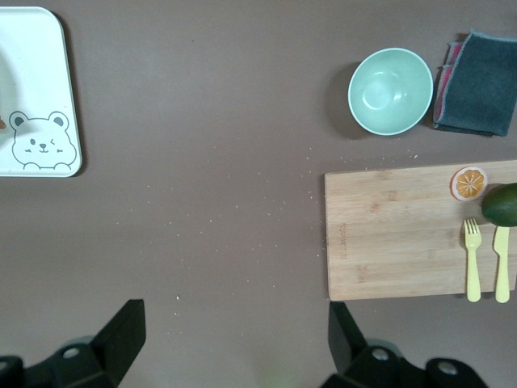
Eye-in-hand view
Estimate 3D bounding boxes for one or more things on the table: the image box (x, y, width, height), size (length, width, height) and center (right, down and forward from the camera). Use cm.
- mint green bowl: [348, 48, 85, 88], [11.7, 11.2, 5.4], [19.2, -15.1, 47.0] cm

